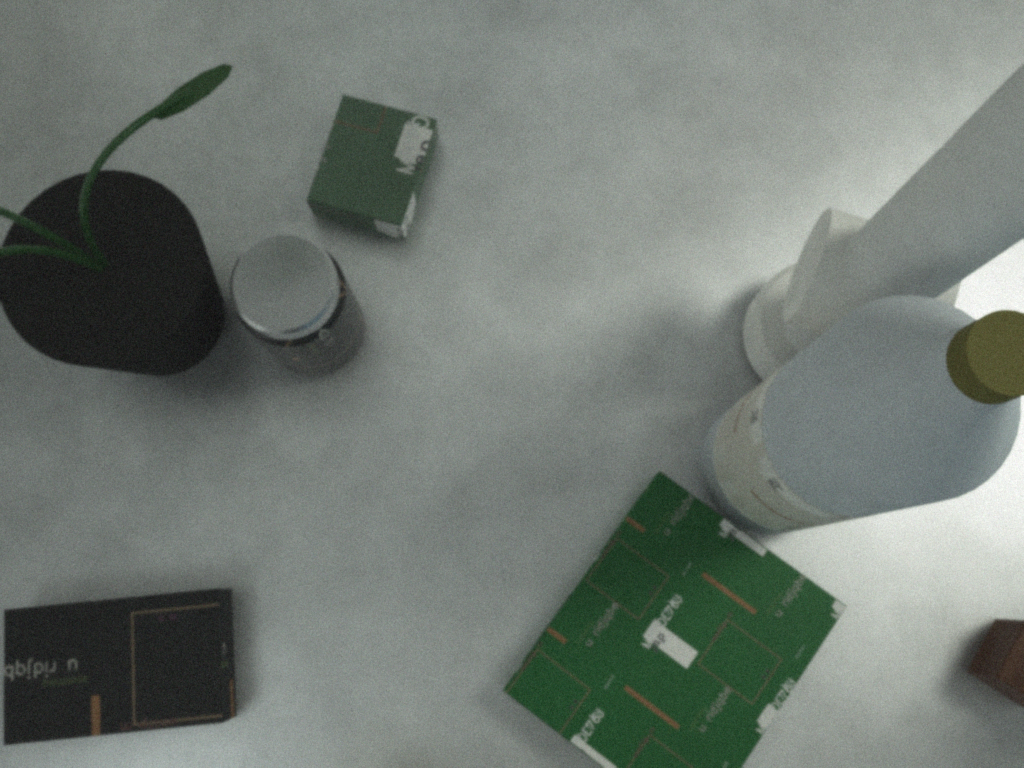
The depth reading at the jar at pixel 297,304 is 21.5in.
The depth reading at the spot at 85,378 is 25.4in.
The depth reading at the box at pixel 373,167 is 25.5in.
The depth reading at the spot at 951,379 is 13.6in.
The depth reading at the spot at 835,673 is 24.0in.
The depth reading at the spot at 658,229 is 26.3in.
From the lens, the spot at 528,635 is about 24.2in away.
